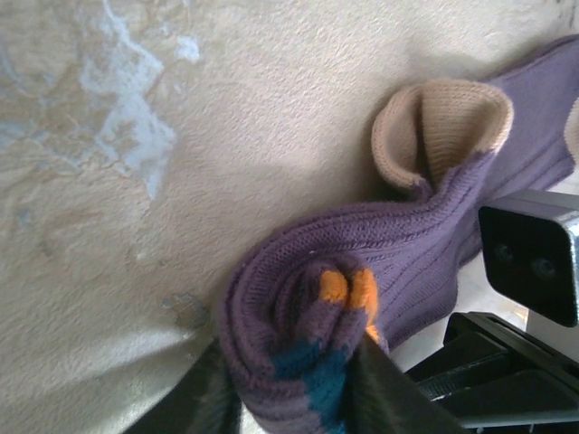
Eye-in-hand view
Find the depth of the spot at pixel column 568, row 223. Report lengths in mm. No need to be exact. 114 mm, roughly.
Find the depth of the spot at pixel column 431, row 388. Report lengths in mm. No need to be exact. 130 mm, roughly.
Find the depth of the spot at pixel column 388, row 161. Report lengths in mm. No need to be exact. 101 mm, roughly.
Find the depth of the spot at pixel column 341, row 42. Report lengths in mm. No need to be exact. 86 mm, roughly.
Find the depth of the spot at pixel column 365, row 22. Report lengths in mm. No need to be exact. 89 mm, roughly.
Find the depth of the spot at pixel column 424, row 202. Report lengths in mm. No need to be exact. 95 mm, roughly.
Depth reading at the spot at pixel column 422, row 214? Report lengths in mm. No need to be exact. Close to 91 mm.
